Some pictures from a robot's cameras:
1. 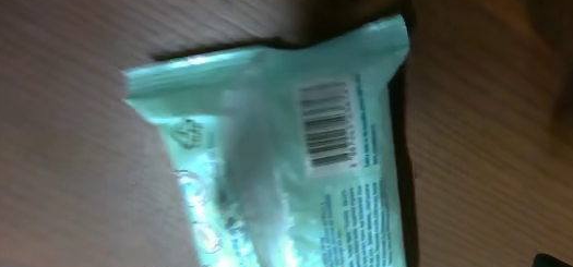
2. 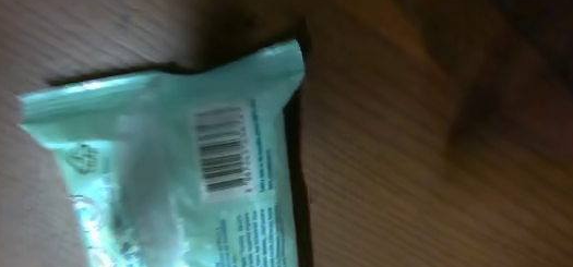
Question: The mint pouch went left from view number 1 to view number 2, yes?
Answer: Yes

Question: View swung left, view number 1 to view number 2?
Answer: No

